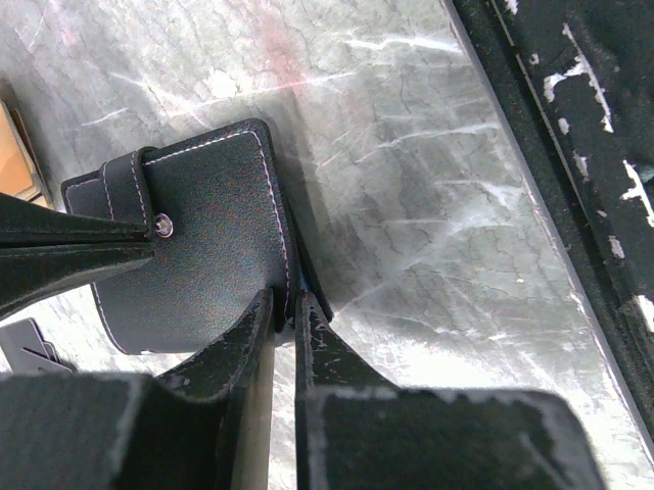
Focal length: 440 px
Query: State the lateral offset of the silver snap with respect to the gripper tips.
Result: 46 millimeters left
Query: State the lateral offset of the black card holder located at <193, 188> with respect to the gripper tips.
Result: 34 millimeters left
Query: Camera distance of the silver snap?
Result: about 159 millimeters
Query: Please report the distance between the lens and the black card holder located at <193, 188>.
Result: about 152 millimeters
